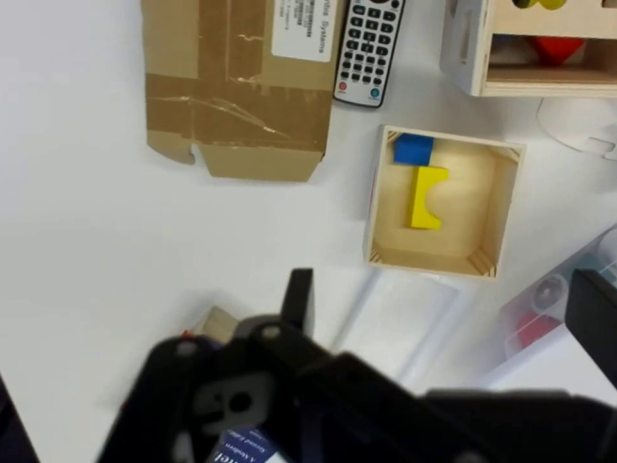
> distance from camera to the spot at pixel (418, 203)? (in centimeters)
Its depth is about 45.5 cm.
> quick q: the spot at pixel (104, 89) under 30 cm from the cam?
no
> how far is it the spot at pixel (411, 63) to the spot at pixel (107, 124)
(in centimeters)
Just about 30.5 cm.
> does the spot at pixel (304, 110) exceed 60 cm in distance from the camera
no
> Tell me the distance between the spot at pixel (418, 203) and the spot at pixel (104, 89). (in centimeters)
They're about 32.3 cm apart.
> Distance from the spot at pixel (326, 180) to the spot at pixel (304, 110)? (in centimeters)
My estimate is 9.6 cm.
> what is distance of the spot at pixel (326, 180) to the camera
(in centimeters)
It's about 49.8 cm away.
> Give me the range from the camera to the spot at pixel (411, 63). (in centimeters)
The spot at pixel (411, 63) sits about 44.5 cm away.
